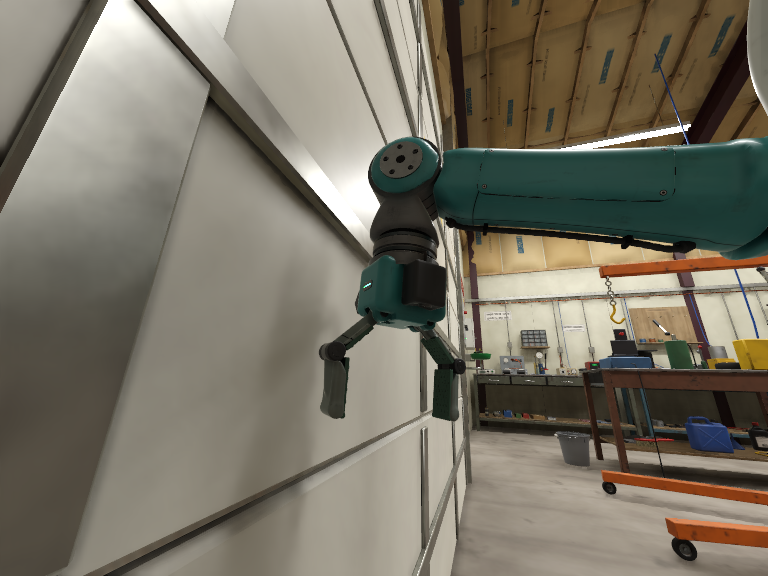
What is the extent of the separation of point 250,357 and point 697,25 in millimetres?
6128

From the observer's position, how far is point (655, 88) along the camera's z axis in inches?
162.09

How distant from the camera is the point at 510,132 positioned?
4828 millimetres

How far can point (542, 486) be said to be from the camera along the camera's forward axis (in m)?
2.126

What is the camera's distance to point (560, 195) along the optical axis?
0.773ft

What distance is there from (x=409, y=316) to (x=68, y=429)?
202 mm

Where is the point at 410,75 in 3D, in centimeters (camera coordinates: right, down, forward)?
(9.4, -75.1, 102.1)

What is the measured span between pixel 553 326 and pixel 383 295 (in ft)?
19.679

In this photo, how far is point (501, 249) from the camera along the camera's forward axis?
6.032m

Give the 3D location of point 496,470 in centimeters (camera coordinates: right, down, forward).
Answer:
(97.1, 157.5, 249.2)

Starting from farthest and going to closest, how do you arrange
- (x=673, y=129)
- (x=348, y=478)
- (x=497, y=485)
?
(x=673, y=129), (x=497, y=485), (x=348, y=478)

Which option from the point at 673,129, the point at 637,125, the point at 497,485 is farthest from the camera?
the point at 637,125

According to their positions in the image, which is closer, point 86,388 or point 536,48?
point 86,388

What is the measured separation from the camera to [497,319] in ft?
18.532

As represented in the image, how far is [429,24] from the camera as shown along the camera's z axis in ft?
7.678

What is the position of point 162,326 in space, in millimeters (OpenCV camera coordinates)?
(-125, 22, 162)

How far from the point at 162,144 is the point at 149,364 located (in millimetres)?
120

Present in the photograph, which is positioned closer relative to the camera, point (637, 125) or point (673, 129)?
point (673, 129)

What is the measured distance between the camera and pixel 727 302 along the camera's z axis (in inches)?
182.78

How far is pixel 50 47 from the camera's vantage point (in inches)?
4.96

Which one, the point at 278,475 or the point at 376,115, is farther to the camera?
the point at 376,115

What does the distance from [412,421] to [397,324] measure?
58.1 cm

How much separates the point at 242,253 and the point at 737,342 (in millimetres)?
3978
